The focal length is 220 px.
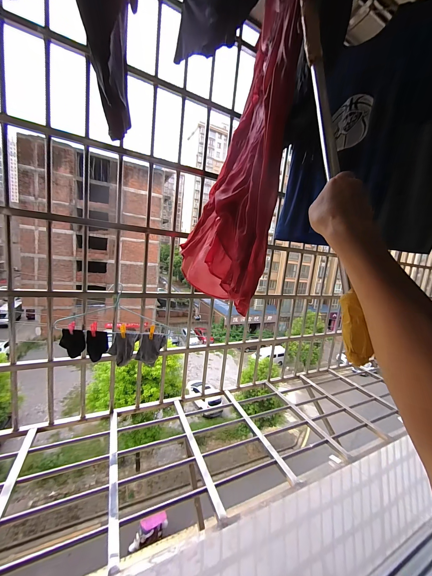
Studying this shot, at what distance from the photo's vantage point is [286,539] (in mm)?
527

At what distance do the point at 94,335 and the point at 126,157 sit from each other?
678 mm

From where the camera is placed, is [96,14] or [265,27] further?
[265,27]

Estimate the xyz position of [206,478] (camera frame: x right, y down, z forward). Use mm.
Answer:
(-30, 633, 723)

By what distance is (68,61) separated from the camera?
0.719 metres

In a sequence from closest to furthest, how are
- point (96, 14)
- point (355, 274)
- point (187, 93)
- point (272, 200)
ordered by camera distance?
point (355, 274) < point (96, 14) < point (272, 200) < point (187, 93)

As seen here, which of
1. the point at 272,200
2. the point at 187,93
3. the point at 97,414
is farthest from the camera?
the point at 97,414

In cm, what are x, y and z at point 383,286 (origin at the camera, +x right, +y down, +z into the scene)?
(15.3, -0.2, 19.9)

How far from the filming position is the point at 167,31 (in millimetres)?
791

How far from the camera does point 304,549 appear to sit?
572mm

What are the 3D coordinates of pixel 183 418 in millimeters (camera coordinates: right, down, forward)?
(-139, 570, 946)

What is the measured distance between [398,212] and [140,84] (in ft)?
3.446

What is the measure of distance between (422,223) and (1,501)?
161.3cm

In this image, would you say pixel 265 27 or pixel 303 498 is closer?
pixel 303 498

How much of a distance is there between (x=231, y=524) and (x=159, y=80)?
1452 millimetres

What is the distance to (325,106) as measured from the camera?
0.340 m

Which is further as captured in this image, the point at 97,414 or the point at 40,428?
the point at 97,414

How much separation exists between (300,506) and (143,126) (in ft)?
4.257

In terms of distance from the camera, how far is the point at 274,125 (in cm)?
52.0

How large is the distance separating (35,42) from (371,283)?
1109 millimetres

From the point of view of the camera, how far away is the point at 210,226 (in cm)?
73.2

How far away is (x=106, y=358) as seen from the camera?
83.5 cm

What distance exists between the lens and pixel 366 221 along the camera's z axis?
23.0cm
